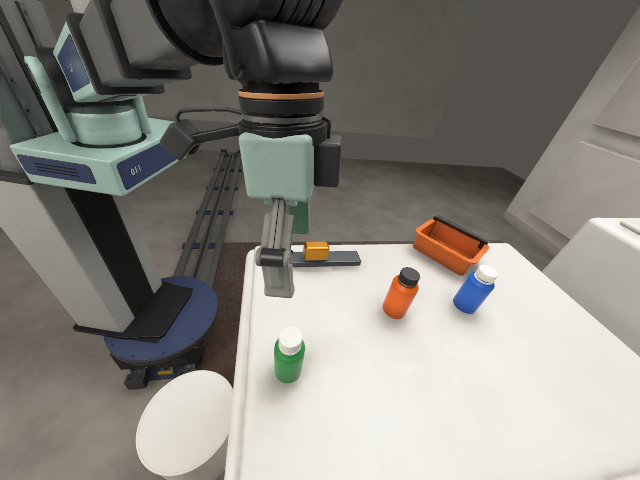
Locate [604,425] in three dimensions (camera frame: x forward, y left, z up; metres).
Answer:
(0.356, -0.398, -0.260)

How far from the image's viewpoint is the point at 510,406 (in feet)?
1.187

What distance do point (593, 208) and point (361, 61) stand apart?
3.723 metres

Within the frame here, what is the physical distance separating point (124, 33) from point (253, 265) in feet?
1.264

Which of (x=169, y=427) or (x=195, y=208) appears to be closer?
(x=169, y=427)

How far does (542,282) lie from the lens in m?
0.588

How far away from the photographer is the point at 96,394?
105.1 centimetres

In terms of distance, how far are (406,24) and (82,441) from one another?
5.501m

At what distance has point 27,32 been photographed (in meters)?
0.578

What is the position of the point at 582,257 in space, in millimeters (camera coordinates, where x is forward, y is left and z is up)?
(867, -895, -60)

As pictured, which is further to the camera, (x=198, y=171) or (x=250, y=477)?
(x=198, y=171)

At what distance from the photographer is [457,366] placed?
0.400 m

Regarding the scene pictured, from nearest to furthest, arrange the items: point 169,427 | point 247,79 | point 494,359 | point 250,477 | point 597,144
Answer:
point 247,79, point 250,477, point 494,359, point 169,427, point 597,144

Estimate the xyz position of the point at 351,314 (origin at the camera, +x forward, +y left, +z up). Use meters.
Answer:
(0.455, -0.056, -0.133)

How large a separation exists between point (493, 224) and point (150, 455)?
9.940 feet

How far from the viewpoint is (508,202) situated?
10.093 ft

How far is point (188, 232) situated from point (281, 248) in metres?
1.990

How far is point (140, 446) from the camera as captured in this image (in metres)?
0.737

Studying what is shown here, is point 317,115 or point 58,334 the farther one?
point 58,334

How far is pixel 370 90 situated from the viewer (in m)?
4.412

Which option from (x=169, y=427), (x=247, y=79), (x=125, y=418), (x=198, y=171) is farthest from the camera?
(x=198, y=171)

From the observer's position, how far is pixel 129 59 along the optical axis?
0.289 m

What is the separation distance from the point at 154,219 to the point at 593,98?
11.651 ft
